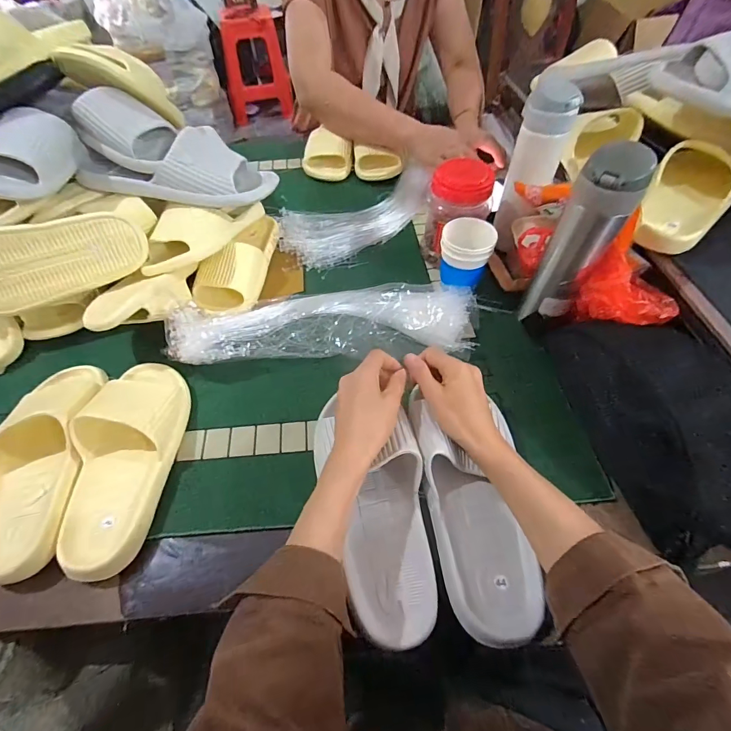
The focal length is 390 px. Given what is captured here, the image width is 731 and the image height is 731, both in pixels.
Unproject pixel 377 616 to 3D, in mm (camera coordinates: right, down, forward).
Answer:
(10, 225, 344)

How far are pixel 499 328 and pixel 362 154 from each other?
0.50m

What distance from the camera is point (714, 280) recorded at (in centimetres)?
61.4

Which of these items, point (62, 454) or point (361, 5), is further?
point (361, 5)

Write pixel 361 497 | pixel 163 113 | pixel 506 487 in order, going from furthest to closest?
1. pixel 163 113
2. pixel 361 497
3. pixel 506 487

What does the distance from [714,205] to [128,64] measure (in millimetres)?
813

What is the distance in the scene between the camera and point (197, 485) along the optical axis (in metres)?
0.43

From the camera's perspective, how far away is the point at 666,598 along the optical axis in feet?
0.89

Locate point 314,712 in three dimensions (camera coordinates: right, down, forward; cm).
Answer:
(-3.5, 23.5, 25.7)

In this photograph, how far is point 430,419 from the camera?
419 mm

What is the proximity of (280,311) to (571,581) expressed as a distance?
0.45 m

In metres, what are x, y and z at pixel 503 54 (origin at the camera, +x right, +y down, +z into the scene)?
(0.581, -1.314, 1.704)

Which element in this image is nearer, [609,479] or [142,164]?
[609,479]

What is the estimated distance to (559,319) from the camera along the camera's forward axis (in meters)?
0.54

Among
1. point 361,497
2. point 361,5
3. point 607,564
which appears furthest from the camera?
point 361,5

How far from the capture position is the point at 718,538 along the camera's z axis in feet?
1.22

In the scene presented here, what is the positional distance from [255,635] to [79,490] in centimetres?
27.5

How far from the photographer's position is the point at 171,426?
444 mm

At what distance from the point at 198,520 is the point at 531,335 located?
0.49m

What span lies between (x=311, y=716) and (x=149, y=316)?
1.499 ft

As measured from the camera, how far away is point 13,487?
39.6cm

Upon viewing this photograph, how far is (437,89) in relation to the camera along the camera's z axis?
4.008ft
